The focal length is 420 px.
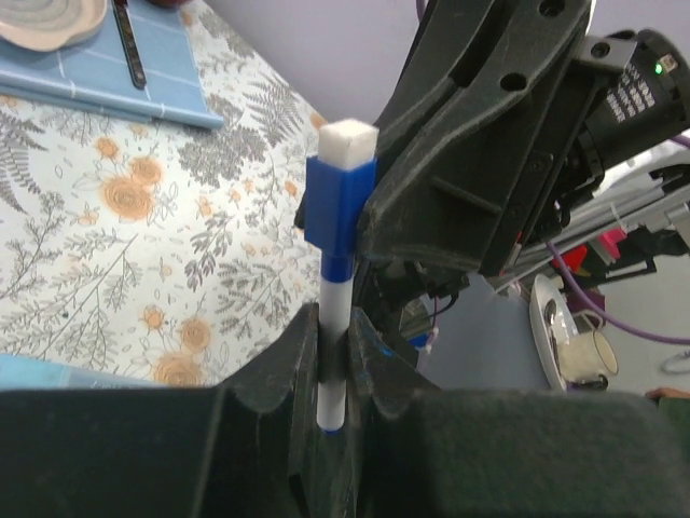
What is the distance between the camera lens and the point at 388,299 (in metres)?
0.553

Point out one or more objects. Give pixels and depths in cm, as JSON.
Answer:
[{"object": "dark blue cap", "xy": [341, 210], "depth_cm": 9.7}, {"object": "thin white pen", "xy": [332, 352], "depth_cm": 12.8}]

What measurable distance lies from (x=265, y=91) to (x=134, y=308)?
396 mm

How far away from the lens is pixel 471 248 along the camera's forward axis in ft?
0.513

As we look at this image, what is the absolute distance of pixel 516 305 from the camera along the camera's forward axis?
0.866 meters

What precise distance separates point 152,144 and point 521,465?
472mm

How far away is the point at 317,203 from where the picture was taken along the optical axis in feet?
0.324

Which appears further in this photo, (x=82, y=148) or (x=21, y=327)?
(x=82, y=148)

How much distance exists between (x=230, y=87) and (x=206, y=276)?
0.955 ft

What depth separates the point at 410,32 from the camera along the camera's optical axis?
61.6 centimetres

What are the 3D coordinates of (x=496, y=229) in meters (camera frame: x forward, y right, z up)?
(0.158, 0.060, 0.013)

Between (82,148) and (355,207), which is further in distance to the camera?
(82,148)

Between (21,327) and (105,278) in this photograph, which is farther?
(105,278)

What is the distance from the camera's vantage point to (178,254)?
396 millimetres

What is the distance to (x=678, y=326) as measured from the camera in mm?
2153

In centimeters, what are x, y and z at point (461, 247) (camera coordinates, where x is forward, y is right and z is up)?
(15.5, 4.6, 0.6)

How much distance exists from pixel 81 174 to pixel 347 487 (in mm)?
378

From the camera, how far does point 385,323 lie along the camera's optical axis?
0.547 metres
